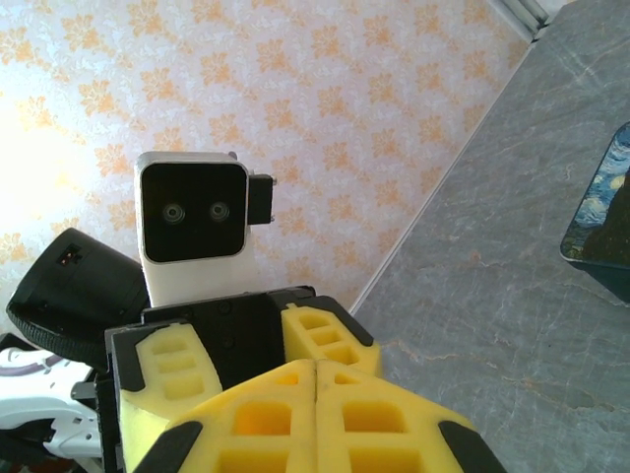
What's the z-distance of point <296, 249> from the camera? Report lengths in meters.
approximately 0.728 m
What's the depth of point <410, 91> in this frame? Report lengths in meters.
approximately 0.701 m
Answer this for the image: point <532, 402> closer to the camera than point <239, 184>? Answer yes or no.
no
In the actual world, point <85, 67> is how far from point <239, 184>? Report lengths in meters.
approximately 0.584 m
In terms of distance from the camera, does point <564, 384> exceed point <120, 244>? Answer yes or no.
no
